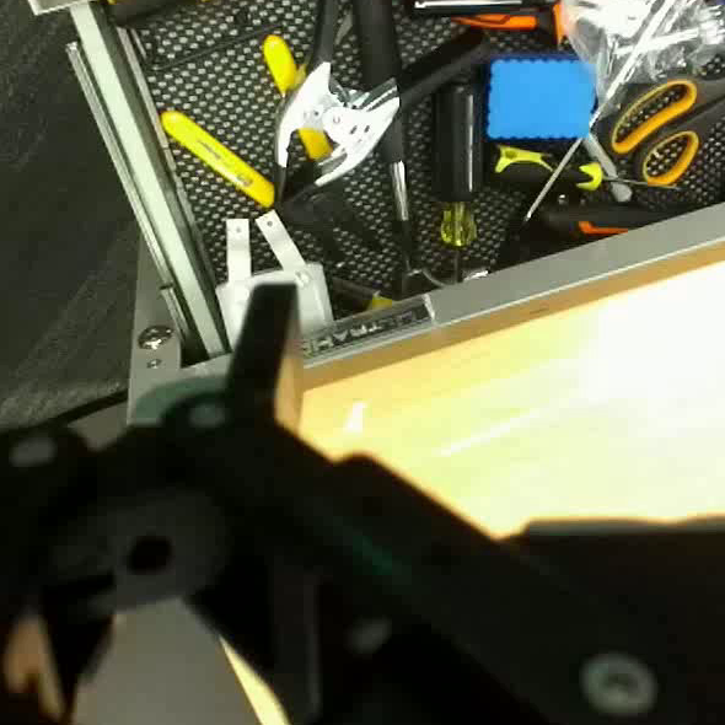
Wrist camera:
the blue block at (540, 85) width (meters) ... 0.068
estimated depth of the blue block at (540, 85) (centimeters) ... 55.6
